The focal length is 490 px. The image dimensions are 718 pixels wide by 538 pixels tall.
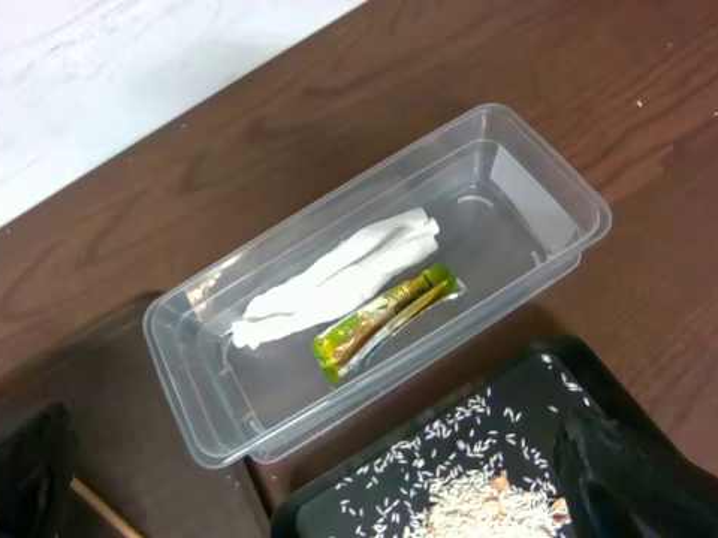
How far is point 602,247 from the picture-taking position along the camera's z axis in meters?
0.43

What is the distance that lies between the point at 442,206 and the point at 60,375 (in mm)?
400

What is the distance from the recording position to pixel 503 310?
16.40 inches

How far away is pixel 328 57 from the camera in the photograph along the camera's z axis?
0.54 meters

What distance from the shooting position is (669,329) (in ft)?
1.32

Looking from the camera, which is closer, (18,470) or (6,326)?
(18,470)

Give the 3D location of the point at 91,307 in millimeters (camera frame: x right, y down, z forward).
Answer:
(-271, 39, 467)

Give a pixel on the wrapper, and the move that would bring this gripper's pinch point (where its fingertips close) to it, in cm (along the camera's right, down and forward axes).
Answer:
(382,317), offset (2.8, 0.5, 31.0)

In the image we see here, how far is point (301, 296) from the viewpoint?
1.356 feet

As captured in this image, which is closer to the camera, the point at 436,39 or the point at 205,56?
the point at 205,56

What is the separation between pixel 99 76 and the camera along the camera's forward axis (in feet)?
1.46

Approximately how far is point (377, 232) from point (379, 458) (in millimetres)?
184

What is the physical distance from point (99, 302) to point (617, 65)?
0.56m

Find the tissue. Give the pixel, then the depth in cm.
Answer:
[337,277], 41.6 cm

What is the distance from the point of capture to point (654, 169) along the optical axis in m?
0.45

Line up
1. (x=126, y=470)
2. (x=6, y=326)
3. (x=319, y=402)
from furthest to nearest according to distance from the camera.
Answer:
1. (x=6, y=326)
2. (x=126, y=470)
3. (x=319, y=402)

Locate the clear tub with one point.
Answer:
(554, 195)

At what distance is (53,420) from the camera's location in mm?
83

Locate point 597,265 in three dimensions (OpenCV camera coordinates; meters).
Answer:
(0.199, -0.003, 0.428)

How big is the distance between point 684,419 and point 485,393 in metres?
0.14
